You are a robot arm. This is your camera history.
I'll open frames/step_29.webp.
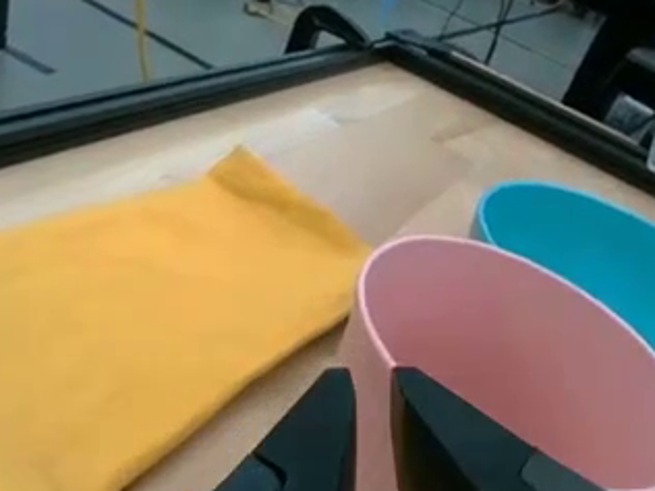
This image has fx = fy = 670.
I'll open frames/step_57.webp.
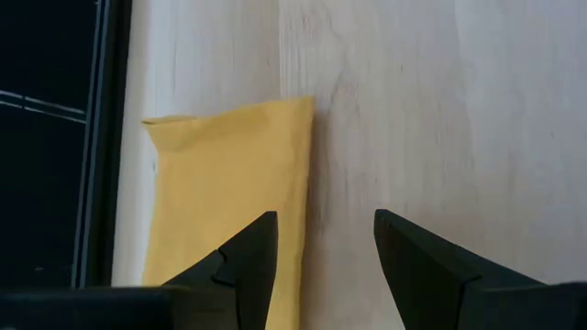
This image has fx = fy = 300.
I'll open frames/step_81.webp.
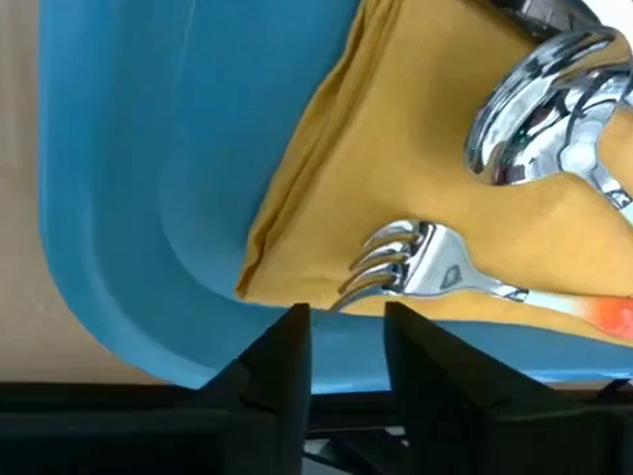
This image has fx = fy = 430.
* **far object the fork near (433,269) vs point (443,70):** The fork near (433,269)
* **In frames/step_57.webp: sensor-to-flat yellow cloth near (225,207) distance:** 15.9 cm
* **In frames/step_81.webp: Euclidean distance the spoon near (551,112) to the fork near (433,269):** 5.0 cm
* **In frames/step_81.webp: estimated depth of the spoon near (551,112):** 9.3 cm
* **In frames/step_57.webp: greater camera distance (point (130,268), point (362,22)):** Point (130,268)
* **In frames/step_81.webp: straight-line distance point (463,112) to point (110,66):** 7.0 cm
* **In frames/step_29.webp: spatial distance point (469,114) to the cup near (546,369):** 50.2 cm
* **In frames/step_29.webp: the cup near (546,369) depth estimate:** 18.0 cm
